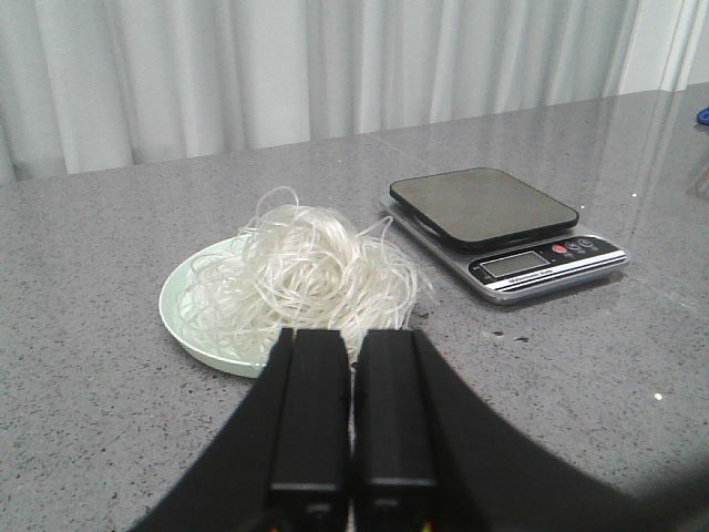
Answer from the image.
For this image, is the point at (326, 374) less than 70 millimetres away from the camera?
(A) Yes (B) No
B
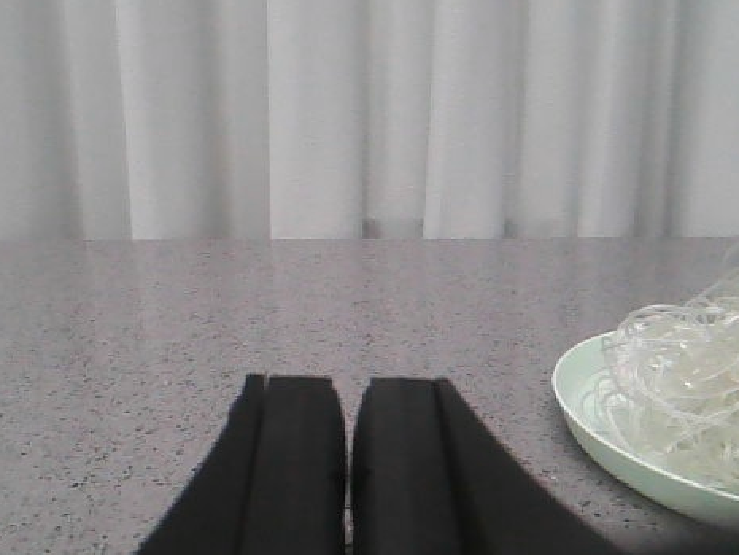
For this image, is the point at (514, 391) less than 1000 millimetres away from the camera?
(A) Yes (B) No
A
